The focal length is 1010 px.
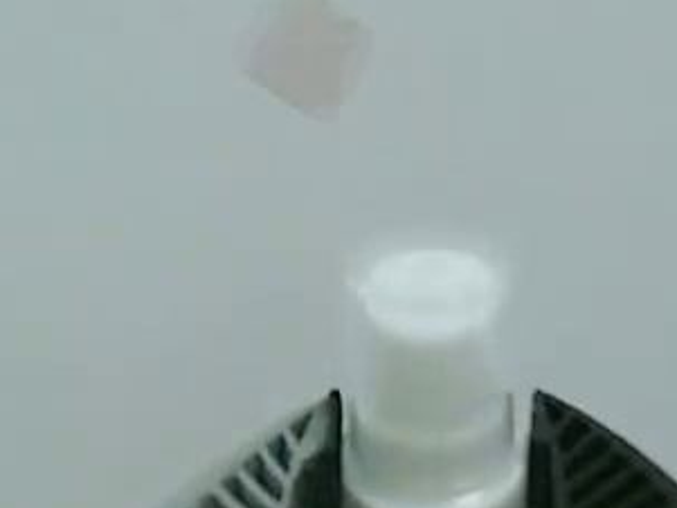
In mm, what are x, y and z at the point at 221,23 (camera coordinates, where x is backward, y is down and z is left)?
(-493, -109, 54)

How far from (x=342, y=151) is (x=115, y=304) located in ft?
0.444

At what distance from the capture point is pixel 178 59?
49.6cm

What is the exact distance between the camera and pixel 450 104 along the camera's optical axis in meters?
0.491

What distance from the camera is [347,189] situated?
0.507 meters

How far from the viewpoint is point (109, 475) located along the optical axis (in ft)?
1.779

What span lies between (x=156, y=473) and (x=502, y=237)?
21.6cm

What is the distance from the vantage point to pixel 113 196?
0.510 meters

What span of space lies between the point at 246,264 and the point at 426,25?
0.147 m

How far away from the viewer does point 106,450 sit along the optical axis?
0.539 m

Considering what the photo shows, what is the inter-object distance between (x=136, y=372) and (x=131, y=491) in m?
0.065

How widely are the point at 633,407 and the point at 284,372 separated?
0.600 ft

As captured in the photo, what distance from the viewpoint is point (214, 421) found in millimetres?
534

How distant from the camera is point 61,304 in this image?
0.523 m

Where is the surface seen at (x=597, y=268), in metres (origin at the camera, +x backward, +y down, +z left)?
(-0.502, 0.007, -0.131)

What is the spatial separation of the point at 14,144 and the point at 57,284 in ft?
0.228

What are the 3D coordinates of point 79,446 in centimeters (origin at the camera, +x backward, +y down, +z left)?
(-53.9, 9.7, 12.9)

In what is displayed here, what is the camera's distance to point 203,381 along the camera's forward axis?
0.529 meters
